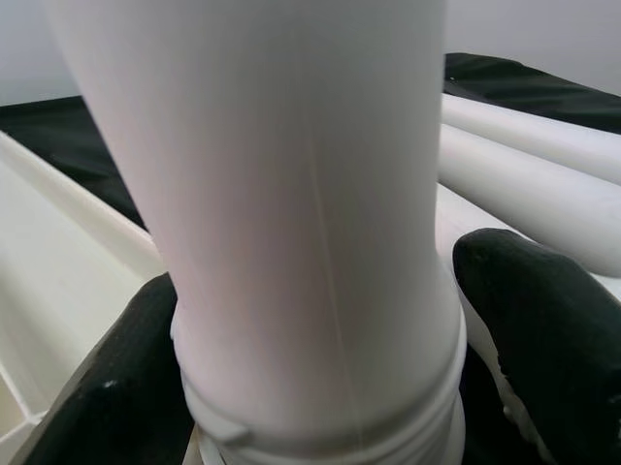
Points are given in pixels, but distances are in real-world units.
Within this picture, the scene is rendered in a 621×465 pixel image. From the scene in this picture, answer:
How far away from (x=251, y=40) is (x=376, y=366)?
4.7 cm

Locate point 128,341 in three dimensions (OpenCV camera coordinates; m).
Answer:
(-0.030, 0.019, 0.063)

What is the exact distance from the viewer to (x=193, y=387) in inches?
2.41

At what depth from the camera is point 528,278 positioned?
0.231ft

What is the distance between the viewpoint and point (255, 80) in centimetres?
4.8

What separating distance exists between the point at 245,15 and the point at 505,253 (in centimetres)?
6.4

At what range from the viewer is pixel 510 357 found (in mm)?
66

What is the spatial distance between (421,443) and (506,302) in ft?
0.097

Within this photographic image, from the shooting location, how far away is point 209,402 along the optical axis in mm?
61

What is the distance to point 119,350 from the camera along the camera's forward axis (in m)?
0.062

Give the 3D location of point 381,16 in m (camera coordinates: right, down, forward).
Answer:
(0.008, -0.025, 0.046)

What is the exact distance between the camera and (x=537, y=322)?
0.065m

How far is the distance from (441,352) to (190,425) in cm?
4.3

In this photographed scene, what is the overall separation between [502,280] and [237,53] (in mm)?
62

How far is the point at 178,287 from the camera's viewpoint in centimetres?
6.0

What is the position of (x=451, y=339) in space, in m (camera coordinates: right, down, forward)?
(0.022, 0.018, 0.063)

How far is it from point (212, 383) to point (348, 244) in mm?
30

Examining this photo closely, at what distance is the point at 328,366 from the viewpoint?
57 millimetres
